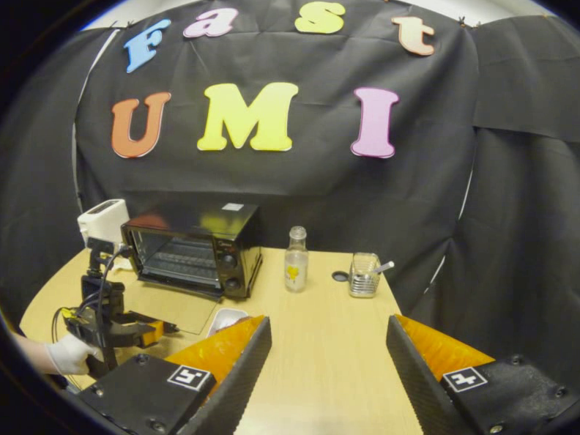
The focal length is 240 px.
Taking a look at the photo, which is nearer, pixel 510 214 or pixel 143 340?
pixel 143 340

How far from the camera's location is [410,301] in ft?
3.023

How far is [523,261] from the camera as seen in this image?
0.408m

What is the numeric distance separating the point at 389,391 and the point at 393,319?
0.342 m

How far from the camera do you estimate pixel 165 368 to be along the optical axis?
67mm

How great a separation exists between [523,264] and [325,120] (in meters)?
0.830

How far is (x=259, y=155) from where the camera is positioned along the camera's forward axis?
0.792m

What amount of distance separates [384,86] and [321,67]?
23.5cm

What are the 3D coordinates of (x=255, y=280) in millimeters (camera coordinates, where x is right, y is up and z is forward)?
(-102, -200, 638)

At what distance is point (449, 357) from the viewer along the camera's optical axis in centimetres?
7.2

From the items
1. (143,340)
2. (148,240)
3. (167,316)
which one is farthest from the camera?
(148,240)

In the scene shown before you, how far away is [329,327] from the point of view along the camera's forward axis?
46.4 centimetres

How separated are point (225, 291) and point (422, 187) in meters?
0.759

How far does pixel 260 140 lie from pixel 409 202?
59.5 centimetres

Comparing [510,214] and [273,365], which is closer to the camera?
[273,365]

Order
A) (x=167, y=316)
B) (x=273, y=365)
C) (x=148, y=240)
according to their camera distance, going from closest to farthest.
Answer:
(x=273, y=365)
(x=167, y=316)
(x=148, y=240)

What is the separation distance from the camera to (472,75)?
55.7 centimetres

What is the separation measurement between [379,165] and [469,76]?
0.637m

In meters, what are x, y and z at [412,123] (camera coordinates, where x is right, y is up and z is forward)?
(0.419, 0.391, 0.691)

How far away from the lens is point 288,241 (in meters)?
0.872

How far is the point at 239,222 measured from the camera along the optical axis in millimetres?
555

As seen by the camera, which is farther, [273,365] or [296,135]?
[296,135]

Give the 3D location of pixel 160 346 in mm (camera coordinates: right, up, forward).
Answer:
(-291, -296, 365)
